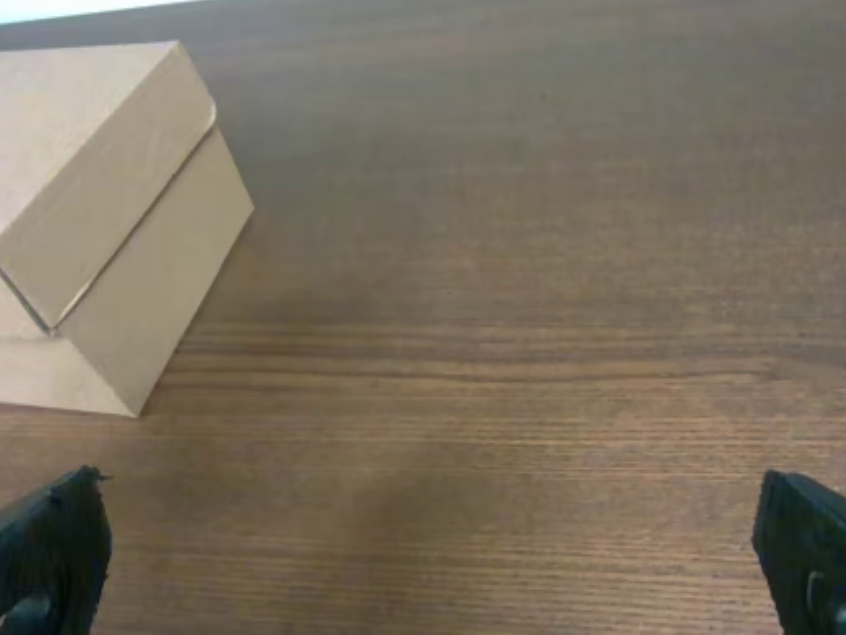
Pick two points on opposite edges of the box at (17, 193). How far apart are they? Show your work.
Actual span ≈ 15.9 cm
Endpoints: (17, 52), (17, 402)
Apparent span = 402 - 52 = 350 px
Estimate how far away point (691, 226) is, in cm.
31.2
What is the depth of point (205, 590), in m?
0.22
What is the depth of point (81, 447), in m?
0.27
